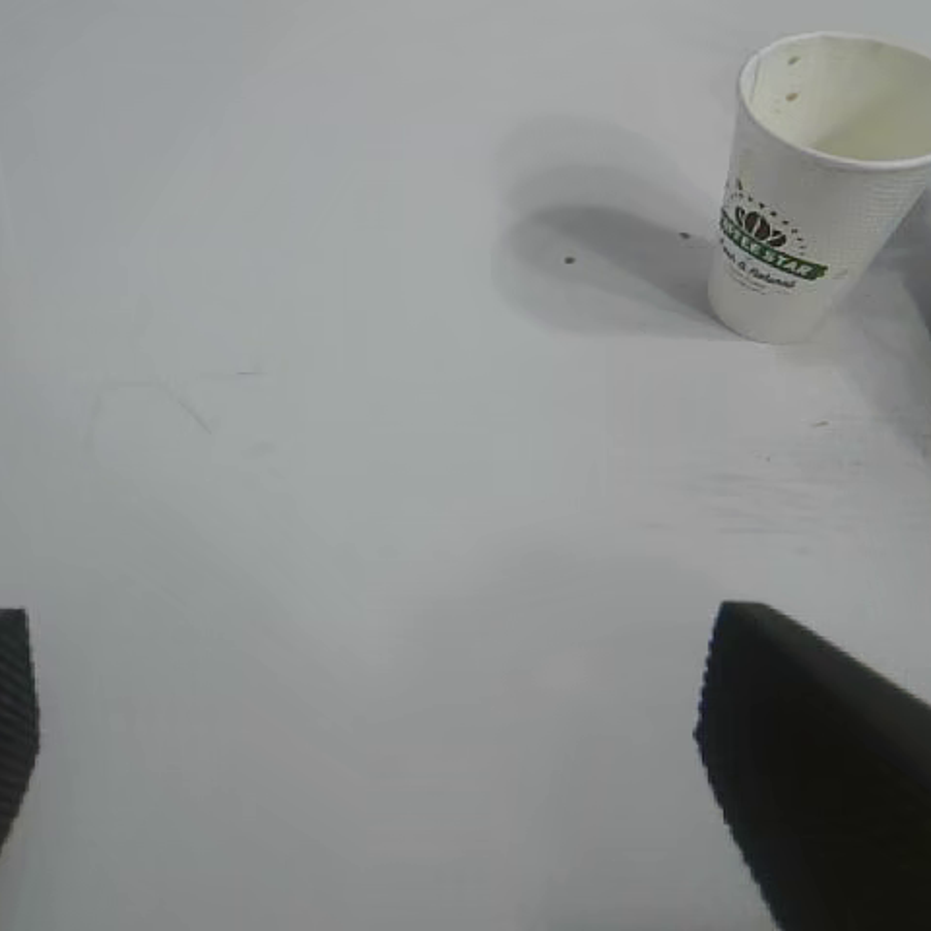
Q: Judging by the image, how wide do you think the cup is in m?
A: Approximately 0.080 m.
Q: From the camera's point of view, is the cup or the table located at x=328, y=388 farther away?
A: I think the table.
